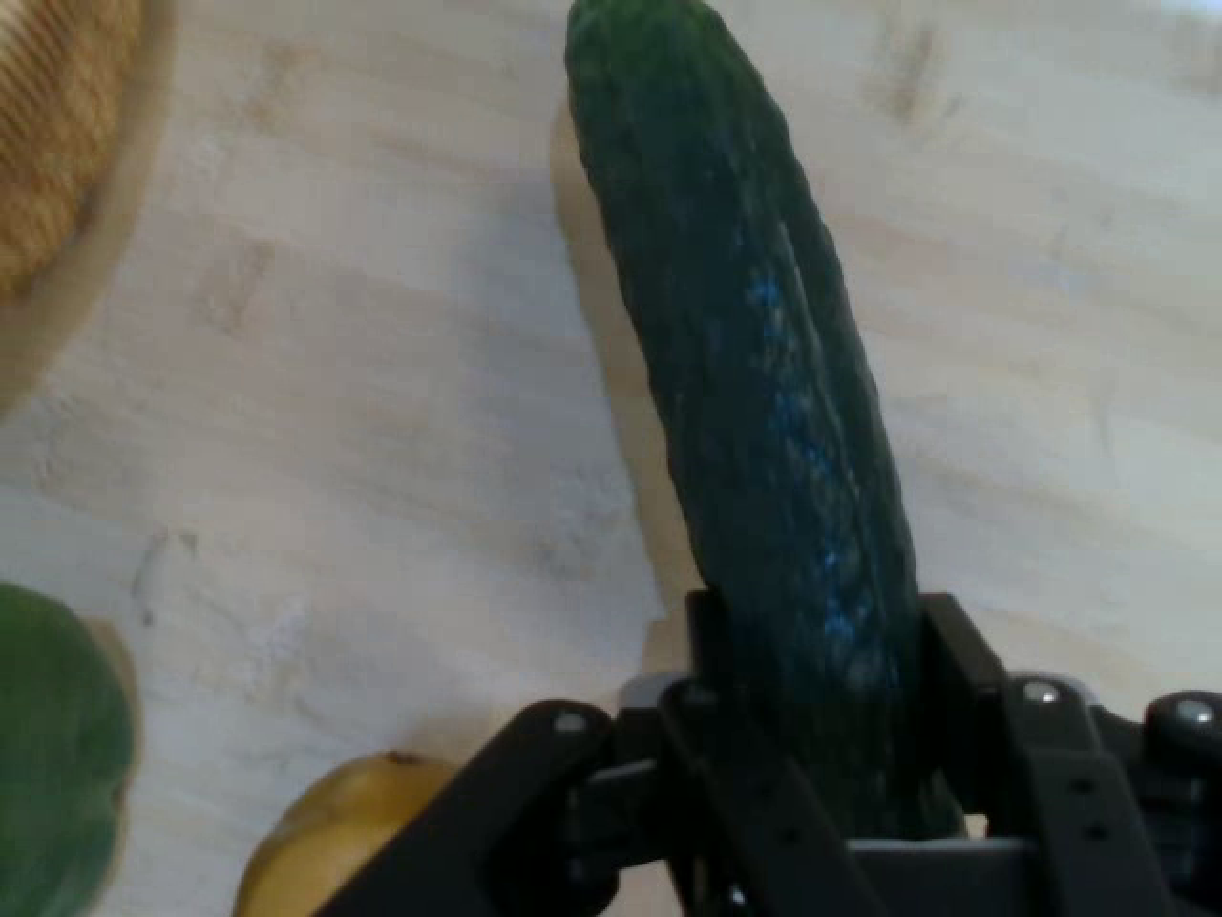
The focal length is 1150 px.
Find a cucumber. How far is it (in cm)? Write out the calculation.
Location: (732, 281)
Endpoints: (666, 444), (874, 385)
Apparent size = sqrt((874 - 666)**2 + (444 - 385)**2) = 216 px
Physical size ~ 3.2 cm
Depth = focal length * physical size / apparent size = 1150 * 3.2 / 216 = 17.0 cm
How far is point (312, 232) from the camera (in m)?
0.278
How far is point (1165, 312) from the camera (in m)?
0.249
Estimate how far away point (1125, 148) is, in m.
0.257
